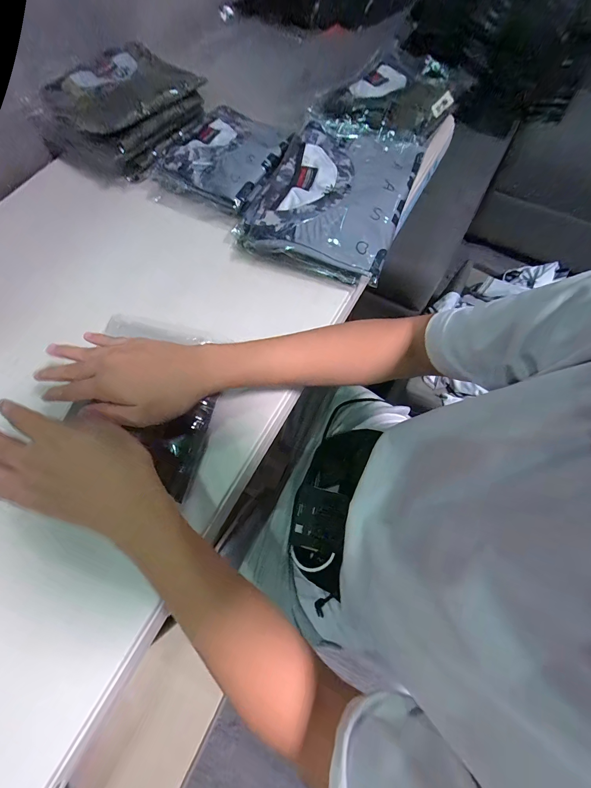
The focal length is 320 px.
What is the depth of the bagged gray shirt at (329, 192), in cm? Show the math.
Endpoints: (368, 133), (315, 273)
True size ≈ 22.5 cm
Size in pixels = sqrt((368 - 315)^2 + (273 - 133)^2) = 150 px
Depth = focal length * true size / size in pixels = 320 * 22.5 / 150 = 48.0 cm
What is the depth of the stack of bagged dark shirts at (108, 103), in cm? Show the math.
Endpoints: (62, 159), (163, 59)
True size ≈ 23.5 cm
Size in pixels = sqrt((163 - 62)^2 + (159 - 59)^2) = 142 px
Depth = focal length * true size / size in pixels = 320 * 23.5 / 142 = 53.0 cm
